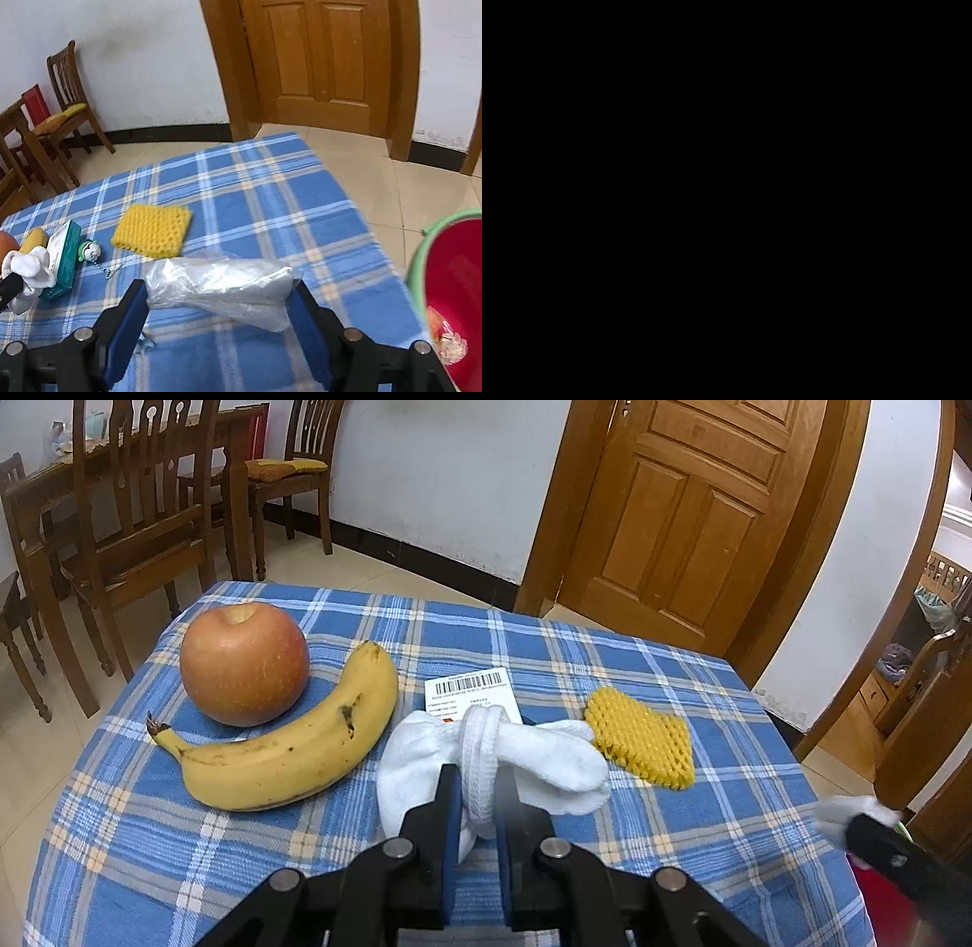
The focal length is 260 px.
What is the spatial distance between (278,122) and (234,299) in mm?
1565

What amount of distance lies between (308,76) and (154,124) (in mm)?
1020

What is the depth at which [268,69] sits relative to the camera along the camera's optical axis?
4.463 feet

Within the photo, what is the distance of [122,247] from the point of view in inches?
9.66

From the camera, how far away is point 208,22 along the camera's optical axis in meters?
1.03

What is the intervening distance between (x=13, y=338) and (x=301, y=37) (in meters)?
1.52

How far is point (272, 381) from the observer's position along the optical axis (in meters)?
0.14

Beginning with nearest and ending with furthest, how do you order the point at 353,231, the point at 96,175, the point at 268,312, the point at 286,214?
the point at 268,312, the point at 353,231, the point at 286,214, the point at 96,175

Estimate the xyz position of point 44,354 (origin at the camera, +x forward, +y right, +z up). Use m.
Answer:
(0.053, -0.063, -0.051)

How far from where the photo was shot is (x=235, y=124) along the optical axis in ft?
4.62

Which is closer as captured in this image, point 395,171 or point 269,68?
point 395,171

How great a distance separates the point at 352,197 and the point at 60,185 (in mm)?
1479

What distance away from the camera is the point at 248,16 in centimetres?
117.1

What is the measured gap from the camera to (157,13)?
105.5 centimetres

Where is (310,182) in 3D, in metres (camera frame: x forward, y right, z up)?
(0.283, 0.079, 0.016)

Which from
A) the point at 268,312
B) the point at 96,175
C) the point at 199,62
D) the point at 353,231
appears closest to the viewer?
the point at 268,312

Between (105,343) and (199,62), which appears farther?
(199,62)

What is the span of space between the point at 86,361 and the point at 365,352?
87 millimetres

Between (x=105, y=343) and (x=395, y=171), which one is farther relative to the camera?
(x=395, y=171)

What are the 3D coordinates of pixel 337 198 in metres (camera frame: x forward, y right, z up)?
(0.259, 0.102, -0.001)

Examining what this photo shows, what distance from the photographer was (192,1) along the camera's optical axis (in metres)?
0.97

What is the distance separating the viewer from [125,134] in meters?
1.75

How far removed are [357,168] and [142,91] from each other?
1324 millimetres
